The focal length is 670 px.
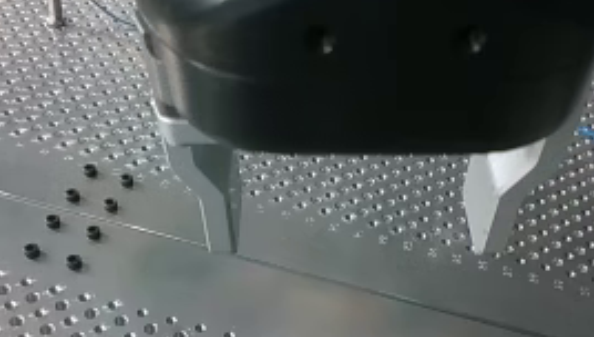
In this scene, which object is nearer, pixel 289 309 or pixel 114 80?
pixel 289 309

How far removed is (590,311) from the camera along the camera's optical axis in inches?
19.70

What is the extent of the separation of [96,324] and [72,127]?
20.7cm

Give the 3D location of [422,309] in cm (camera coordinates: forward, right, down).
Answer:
(47.9, 9.0, 10.1)

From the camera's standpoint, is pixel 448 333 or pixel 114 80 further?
pixel 114 80

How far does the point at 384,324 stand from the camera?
46.4 centimetres

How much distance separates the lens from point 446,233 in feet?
1.781

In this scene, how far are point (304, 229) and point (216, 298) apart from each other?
0.318ft

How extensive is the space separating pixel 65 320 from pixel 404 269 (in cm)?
24.3

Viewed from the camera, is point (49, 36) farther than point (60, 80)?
Yes

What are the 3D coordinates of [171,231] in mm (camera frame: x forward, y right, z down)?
(502, -93, 47)

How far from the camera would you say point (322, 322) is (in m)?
0.458

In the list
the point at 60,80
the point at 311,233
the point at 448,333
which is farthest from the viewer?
the point at 60,80

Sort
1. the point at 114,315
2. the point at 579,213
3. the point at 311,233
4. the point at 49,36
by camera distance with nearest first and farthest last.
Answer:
the point at 114,315 < the point at 311,233 < the point at 579,213 < the point at 49,36

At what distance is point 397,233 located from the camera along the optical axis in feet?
1.755

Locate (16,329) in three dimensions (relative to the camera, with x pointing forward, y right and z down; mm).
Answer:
(421, -175, 101)

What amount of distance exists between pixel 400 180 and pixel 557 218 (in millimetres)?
138

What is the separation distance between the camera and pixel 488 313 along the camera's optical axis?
1.592ft

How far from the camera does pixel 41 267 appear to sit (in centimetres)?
45.9

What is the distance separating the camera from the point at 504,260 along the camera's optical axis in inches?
20.79

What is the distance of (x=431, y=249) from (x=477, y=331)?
0.079m

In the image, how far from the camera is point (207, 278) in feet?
1.550

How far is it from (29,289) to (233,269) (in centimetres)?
13.6
